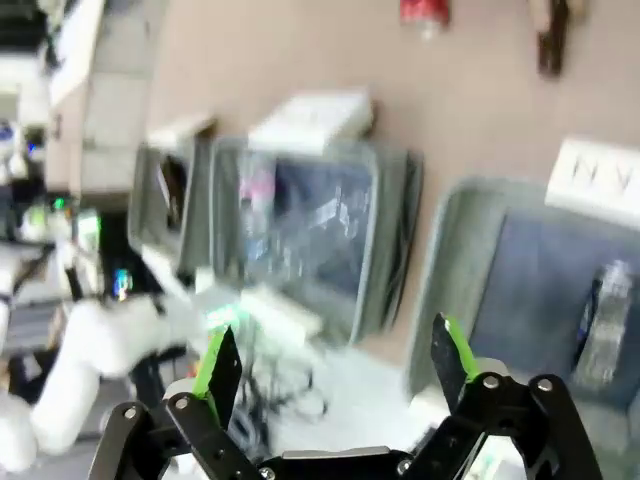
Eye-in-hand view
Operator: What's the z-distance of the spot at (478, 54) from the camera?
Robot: Looks like 0.339 meters.
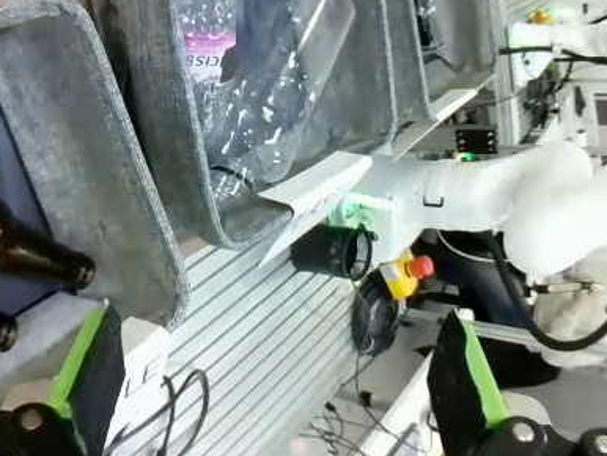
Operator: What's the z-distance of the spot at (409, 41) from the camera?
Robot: Looks like 0.615 meters.
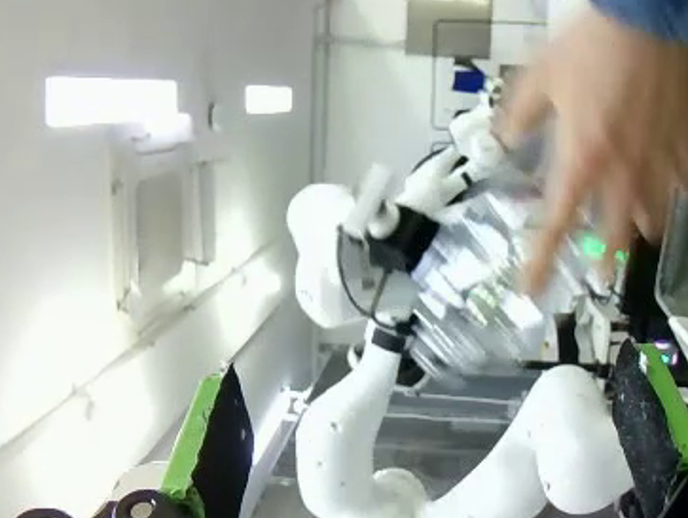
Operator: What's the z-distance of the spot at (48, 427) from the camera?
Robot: Looks like 2.208 meters.
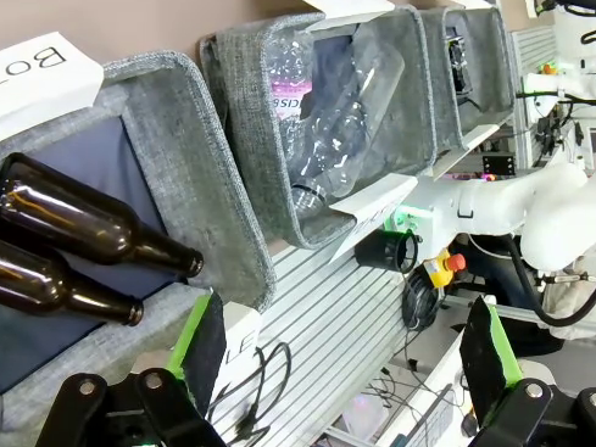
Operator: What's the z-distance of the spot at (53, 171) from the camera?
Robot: Looks like 0.303 meters.
